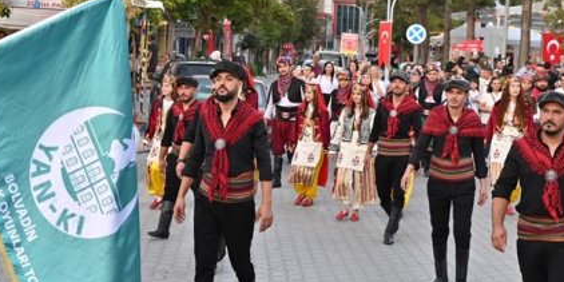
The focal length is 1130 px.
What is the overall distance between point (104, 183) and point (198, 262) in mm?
2875

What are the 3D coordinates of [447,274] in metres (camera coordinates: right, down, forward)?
(1.42, 1.15, 9.87)

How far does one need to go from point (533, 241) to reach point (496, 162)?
22.8ft

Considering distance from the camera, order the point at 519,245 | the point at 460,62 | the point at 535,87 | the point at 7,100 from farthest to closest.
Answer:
the point at 460,62, the point at 535,87, the point at 519,245, the point at 7,100

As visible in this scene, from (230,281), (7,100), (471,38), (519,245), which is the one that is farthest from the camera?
(471,38)

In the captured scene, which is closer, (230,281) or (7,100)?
(7,100)

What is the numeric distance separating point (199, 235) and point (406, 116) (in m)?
4.68

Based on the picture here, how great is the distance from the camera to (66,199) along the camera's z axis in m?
4.69

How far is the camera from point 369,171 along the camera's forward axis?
13661 mm

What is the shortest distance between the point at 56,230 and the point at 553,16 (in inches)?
1695

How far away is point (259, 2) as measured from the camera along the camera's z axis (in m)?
41.8

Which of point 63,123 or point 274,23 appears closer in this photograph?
point 63,123

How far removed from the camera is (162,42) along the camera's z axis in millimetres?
49077

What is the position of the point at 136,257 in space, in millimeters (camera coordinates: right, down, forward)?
(-649, 520, 5034)

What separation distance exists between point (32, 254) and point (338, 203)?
10612 mm

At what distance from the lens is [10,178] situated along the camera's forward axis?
4.58m

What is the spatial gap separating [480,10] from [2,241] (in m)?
64.5

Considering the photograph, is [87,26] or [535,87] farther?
[535,87]

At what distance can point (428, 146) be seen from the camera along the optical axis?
10.1m

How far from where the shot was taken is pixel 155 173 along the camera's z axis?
13739 millimetres

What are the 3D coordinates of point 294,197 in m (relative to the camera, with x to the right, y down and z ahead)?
(0.17, 0.77, 15.62)

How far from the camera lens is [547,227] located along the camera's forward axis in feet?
23.1

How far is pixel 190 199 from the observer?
14.8 metres
